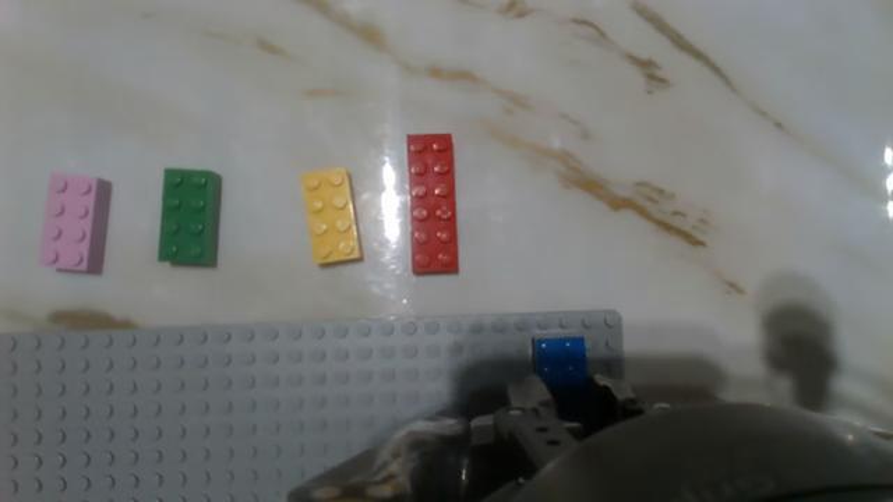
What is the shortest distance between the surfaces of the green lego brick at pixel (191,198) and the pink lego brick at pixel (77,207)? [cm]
2.0

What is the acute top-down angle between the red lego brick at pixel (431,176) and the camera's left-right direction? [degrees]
88

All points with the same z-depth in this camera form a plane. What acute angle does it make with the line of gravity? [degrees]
86

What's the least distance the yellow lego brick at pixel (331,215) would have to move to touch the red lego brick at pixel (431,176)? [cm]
1.7

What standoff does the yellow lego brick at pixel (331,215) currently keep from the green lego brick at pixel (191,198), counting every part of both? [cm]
2.8

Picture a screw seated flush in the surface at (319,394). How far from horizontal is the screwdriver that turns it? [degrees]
89

